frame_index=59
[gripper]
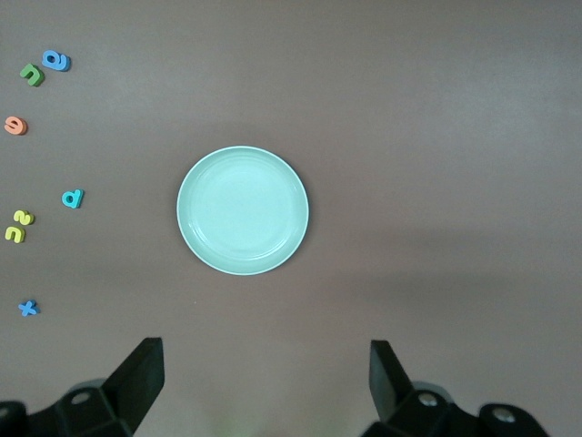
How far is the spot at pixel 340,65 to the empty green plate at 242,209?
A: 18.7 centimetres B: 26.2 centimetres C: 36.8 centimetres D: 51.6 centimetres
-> B
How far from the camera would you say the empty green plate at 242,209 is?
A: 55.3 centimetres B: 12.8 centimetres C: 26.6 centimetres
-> A
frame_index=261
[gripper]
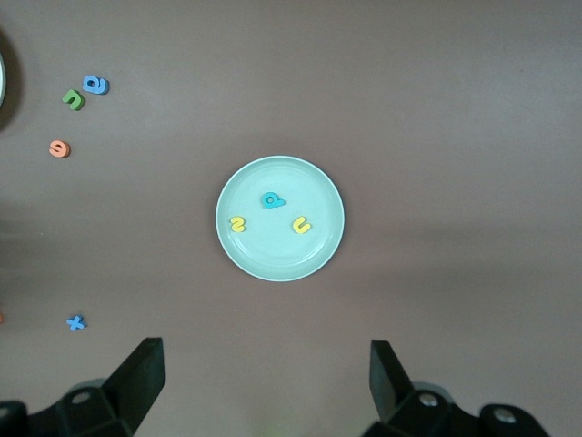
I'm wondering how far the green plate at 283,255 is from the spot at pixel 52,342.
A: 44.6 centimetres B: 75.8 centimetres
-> A
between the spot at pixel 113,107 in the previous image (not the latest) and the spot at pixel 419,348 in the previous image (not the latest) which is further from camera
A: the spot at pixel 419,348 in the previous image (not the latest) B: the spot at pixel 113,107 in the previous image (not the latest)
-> A
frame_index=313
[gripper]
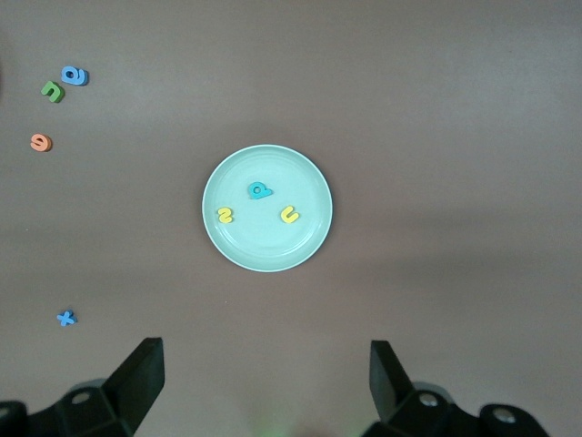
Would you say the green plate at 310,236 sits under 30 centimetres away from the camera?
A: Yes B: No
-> B
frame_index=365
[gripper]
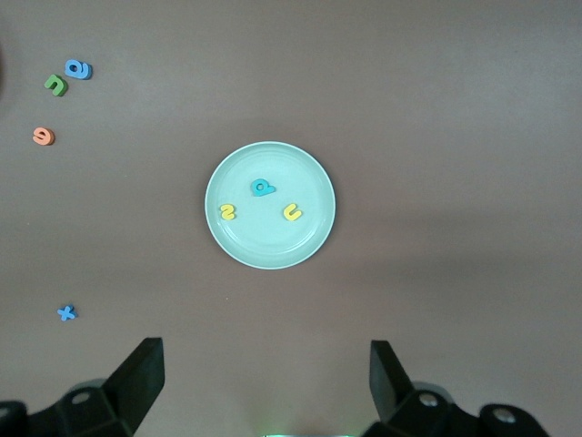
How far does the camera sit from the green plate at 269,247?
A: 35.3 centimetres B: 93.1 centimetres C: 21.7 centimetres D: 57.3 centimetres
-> D
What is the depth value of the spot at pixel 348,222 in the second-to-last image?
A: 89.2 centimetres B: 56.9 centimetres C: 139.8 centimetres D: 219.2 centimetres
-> B
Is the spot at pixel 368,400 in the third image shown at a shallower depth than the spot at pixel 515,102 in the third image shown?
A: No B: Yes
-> A
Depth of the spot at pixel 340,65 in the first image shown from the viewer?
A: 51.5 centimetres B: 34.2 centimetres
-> A
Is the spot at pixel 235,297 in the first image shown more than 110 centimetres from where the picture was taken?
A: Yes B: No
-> B
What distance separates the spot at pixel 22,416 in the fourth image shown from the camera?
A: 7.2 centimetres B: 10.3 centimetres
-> B
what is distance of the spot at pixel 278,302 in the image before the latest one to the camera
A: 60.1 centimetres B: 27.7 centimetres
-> A
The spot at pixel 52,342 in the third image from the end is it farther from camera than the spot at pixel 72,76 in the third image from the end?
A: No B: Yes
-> B
